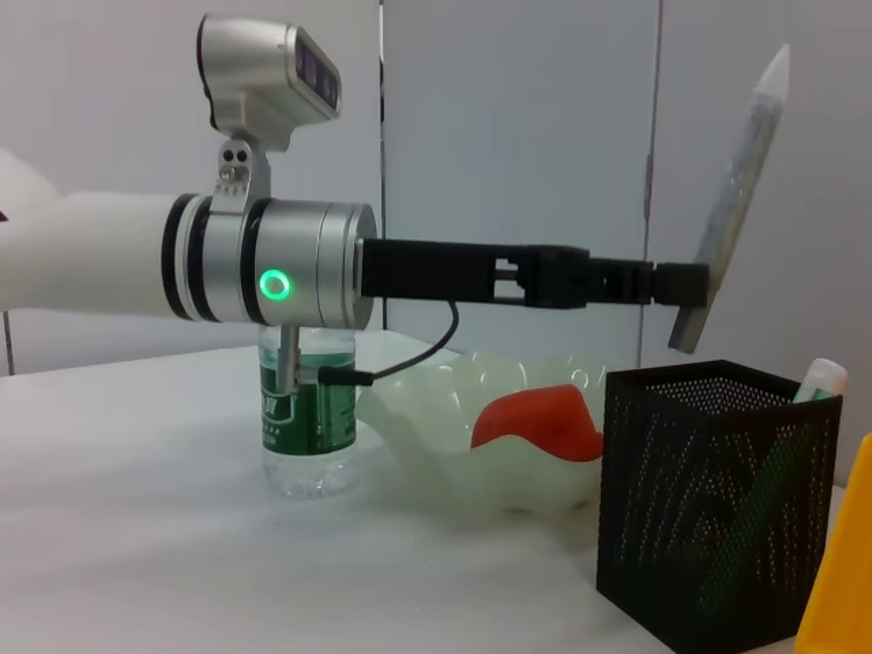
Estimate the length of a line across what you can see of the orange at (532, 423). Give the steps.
Actual span ~ 7.3 cm
Edges: (476, 423), (593, 423)
Apparent span = 593 - 476 = 117 px
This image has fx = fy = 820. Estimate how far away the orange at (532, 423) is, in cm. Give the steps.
Distance = focal length * actual span / apparent span = 820 * 7.3 / 117 = 51.2 cm
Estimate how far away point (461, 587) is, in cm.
41.1
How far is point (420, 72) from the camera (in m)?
0.891
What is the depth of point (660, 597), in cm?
36.4
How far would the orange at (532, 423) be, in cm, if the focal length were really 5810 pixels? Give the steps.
Distance = focal length * actual span / apparent span = 5810 * 7.3 / 117 = 362.5 cm
